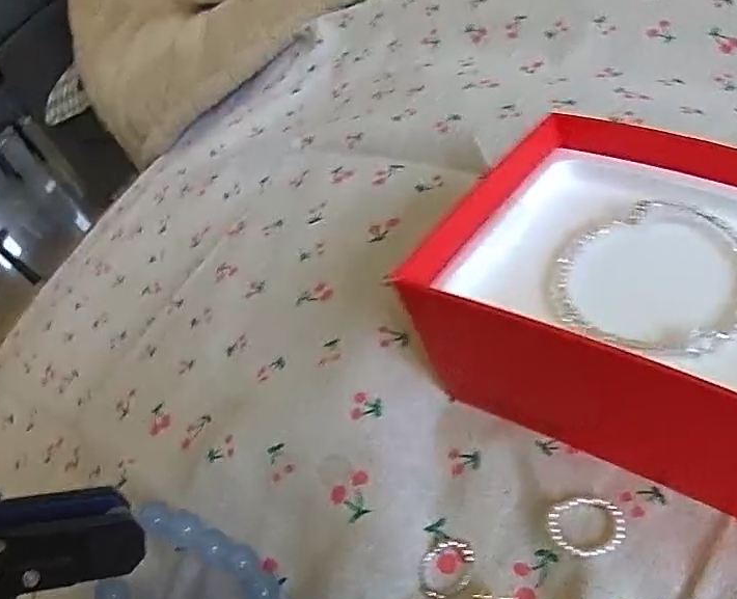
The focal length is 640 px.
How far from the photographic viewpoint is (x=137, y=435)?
0.910 feet

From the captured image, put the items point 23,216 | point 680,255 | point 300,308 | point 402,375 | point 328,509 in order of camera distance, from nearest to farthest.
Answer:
point 680,255 → point 328,509 → point 402,375 → point 300,308 → point 23,216

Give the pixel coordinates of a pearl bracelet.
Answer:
[652,278]

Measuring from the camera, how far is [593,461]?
0.179 meters

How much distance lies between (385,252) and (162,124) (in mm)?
446

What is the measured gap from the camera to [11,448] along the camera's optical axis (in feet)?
1.165

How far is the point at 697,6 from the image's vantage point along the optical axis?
304 millimetres

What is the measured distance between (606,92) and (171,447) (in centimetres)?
25.7

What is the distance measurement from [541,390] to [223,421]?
0.135 meters

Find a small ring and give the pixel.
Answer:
[447,568]

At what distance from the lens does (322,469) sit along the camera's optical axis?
212mm

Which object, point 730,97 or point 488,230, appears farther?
point 730,97

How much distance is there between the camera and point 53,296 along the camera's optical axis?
454 mm

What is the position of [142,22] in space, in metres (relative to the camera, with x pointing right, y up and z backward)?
(-0.301, 0.366, -0.731)

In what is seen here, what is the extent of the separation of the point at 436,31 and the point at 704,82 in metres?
0.192

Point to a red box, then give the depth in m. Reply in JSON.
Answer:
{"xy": [703, 430], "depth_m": 0.133}

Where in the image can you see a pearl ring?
(588, 525)

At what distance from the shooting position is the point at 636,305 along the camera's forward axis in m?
0.171

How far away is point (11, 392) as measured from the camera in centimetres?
39.8

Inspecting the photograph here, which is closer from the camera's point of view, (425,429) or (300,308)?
(425,429)

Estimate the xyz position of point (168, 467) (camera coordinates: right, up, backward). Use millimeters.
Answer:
(-85, -63, -251)
